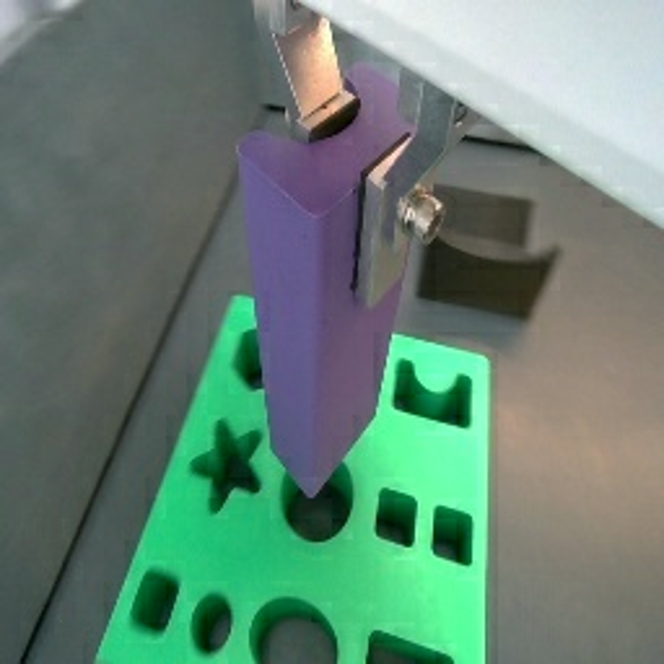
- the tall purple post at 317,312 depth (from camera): 0.139 meters
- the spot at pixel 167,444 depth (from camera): 0.363 meters
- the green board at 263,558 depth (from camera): 0.270 meters
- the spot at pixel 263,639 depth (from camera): 0.285 meters
